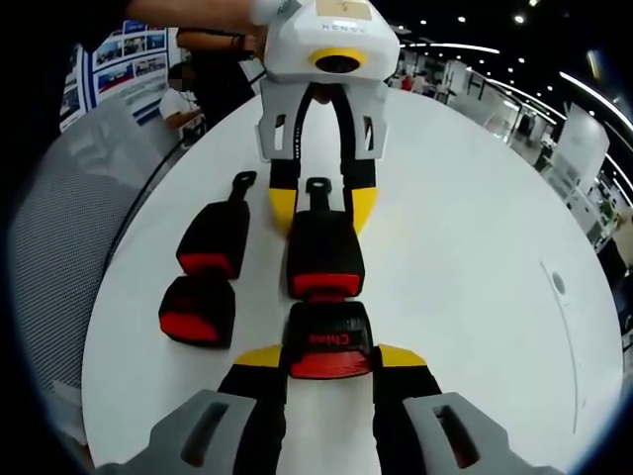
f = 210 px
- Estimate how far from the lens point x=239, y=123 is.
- It's about 16.0 in away.
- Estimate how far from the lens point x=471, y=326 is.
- It's about 5.4 in away.
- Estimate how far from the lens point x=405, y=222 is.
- It's about 8.3 in away.
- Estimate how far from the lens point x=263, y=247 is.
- It's about 7.0 in away.
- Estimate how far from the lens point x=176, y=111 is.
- It's about 43.7 in away.
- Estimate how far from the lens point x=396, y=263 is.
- It's about 6.9 in away.
